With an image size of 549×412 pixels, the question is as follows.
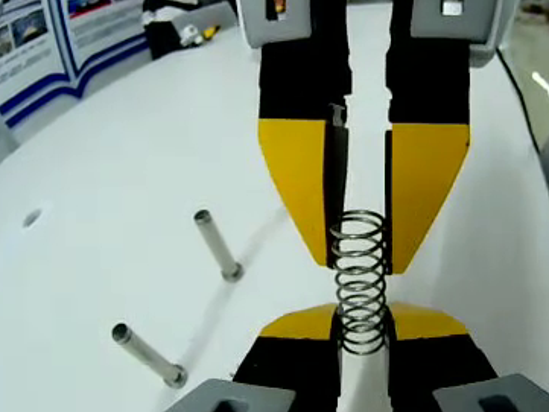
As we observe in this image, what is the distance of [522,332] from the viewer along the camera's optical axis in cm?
13.6

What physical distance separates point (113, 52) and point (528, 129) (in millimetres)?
2437

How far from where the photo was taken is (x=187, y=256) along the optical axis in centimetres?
26.0

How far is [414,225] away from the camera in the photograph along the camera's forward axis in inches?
3.16

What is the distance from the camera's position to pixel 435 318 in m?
0.09

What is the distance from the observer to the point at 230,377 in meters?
0.17

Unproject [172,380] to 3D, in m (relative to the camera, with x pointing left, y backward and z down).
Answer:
(0.068, -0.171, 0.107)

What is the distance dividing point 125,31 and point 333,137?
2.51 metres

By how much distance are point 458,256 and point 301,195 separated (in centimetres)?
15.8

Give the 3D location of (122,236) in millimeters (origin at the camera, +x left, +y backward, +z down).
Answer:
(156, -302, 35)

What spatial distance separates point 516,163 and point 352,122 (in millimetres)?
197

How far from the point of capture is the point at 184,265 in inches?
9.96

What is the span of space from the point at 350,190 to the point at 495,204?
4.88 inches

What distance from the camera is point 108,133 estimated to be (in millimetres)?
561

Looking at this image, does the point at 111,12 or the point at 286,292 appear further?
the point at 111,12

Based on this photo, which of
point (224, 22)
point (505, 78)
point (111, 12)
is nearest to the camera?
point (505, 78)

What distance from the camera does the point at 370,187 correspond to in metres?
0.27

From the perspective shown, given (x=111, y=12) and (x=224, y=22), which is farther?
(x=111, y=12)

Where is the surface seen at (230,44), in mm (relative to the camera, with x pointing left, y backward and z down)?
(174, -997, -534)

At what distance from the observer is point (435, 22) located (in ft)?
0.21

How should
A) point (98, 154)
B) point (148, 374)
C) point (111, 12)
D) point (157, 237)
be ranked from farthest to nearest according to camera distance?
point (111, 12) → point (98, 154) → point (157, 237) → point (148, 374)

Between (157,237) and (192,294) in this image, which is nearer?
(192,294)

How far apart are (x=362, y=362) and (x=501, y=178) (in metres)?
0.20
